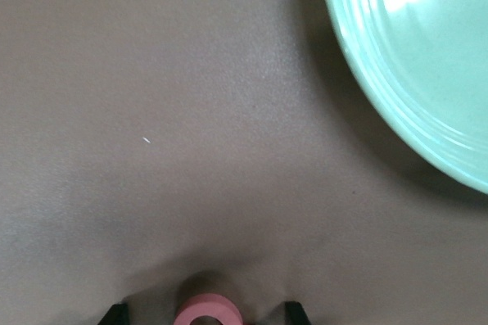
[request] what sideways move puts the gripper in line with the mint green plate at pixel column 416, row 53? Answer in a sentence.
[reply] The sideways correction needed to align the end effector with the mint green plate at pixel column 416, row 53 is 85 mm right.
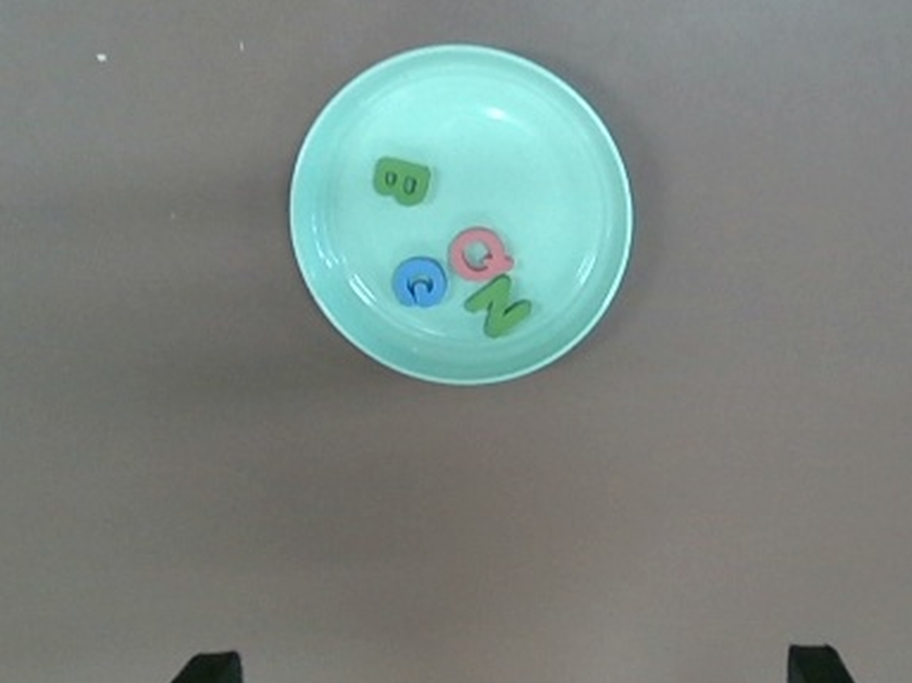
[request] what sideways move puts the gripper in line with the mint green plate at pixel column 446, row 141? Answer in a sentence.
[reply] The sideways correction needed to align the end effector with the mint green plate at pixel column 446, row 141 is 62 mm left.
